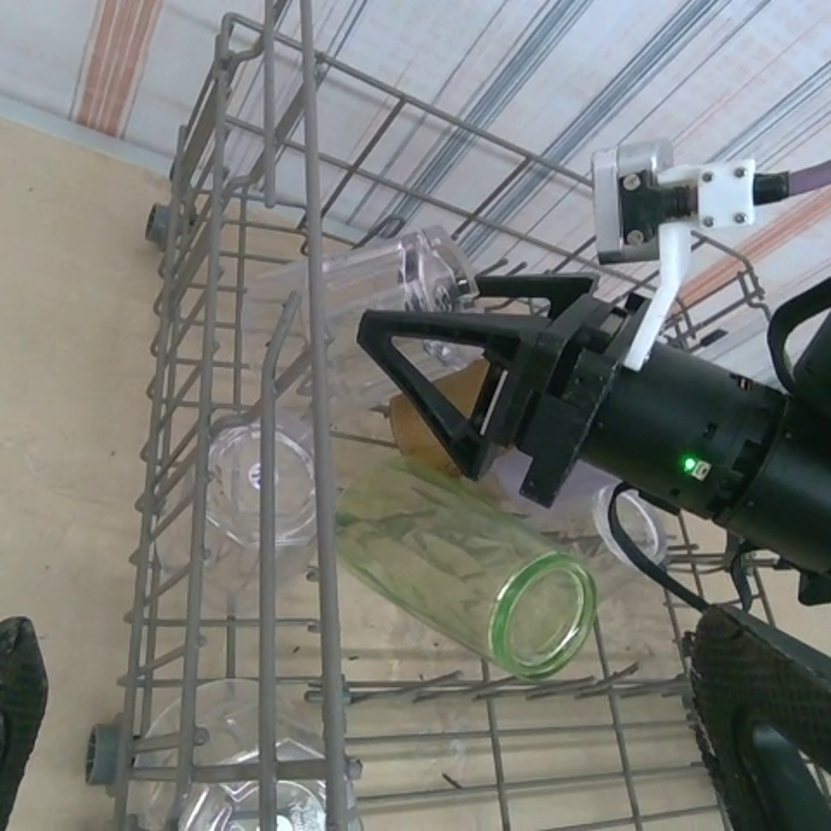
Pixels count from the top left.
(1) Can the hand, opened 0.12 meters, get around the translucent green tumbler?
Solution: Yes.
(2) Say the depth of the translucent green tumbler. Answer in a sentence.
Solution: I'd estimate 0.34 meters.
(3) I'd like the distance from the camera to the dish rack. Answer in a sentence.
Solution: It's about 0.42 meters away.
